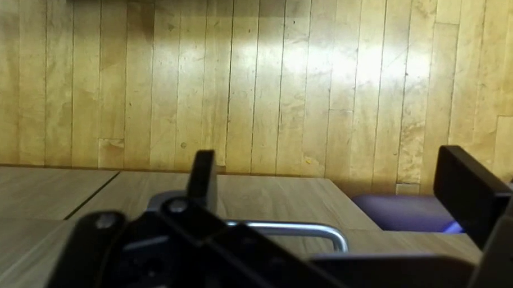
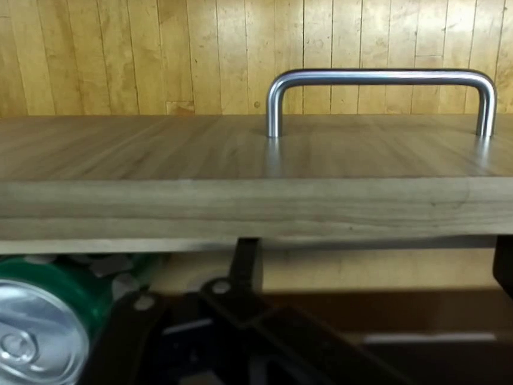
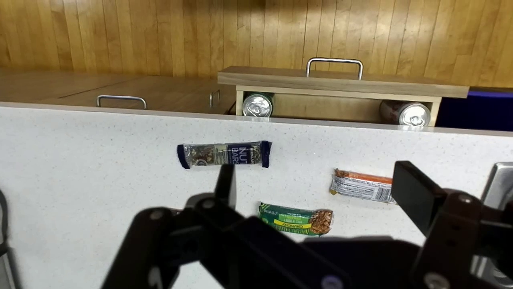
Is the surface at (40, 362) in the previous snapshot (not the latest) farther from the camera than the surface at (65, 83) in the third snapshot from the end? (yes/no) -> No
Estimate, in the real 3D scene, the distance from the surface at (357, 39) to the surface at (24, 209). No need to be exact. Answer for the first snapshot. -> 74 cm
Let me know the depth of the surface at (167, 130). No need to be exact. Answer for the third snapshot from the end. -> 93 cm
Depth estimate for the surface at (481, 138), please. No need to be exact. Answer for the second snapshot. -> 20 cm
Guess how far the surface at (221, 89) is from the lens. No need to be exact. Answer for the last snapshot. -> 96 cm
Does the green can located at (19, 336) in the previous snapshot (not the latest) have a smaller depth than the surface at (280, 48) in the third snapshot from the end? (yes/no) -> Yes
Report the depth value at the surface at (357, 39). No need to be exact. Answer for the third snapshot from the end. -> 93 cm
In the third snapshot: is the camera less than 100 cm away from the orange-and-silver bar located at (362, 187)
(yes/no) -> Yes
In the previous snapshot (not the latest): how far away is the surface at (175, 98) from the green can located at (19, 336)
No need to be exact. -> 81 cm
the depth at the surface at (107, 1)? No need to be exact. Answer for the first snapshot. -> 88 cm
